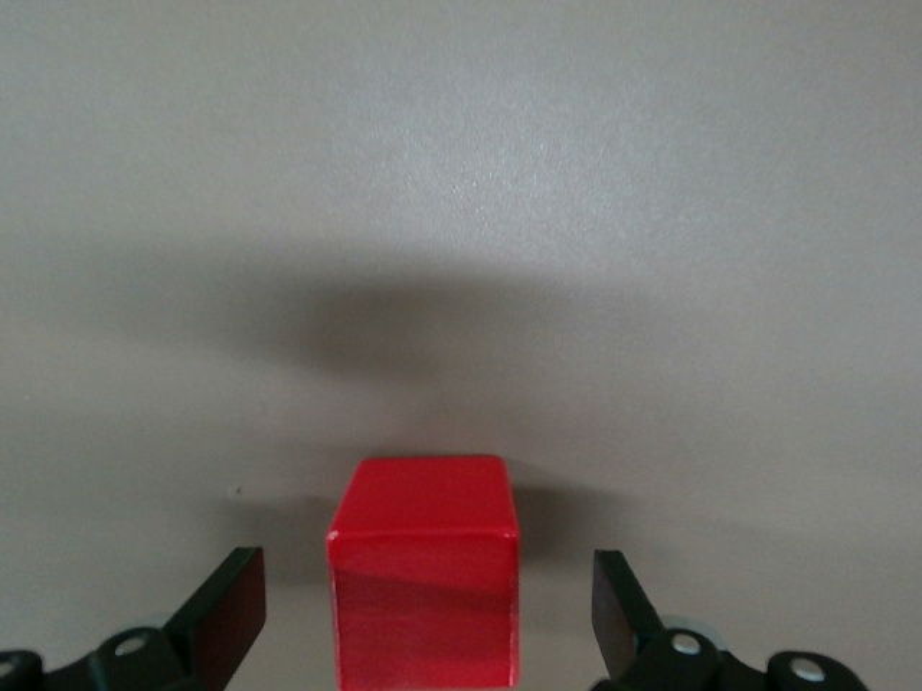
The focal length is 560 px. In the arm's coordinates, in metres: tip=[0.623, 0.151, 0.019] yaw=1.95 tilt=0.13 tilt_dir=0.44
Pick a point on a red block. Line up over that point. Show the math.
Red block: at (424, 531)
Where the gripper would land: (430, 562)
Offset right in the image ≈ 0.001 m
Offset up in the image ≈ 0.027 m
Image right, in the arm's axes = (cos(yaw), sin(yaw)) = (cos(1.95), sin(1.95)) = (-0.370, 0.929)
Image up, in the arm's axes = (-sin(yaw), cos(yaw)) = (-0.929, -0.370)
Move = offset right * image right + offset up * image up = 0.001 * (-0.370, 0.929) + 0.027 * (-0.929, -0.370) = (-0.025, -0.009) m
Goal = tip + move = (0.623, 0.151) + (-0.025, -0.009) = (0.598, 0.142) m
Distance to move = sqrt((-0.025)^2 + (-0.009)^2) = 0.027 m
Lined up before moving (within 0.02 m)? 0.027 >= 0.02, so no
